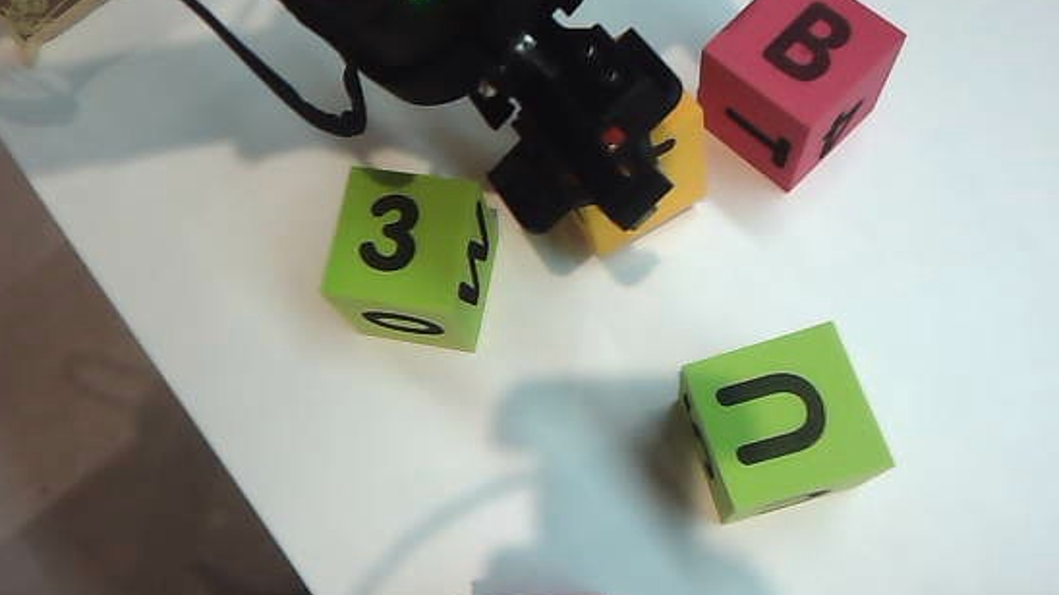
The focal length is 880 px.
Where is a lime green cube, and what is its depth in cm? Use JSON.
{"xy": [410, 267], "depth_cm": 31.4}
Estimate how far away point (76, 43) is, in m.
0.424
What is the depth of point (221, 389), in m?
0.365
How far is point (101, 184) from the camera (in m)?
0.400
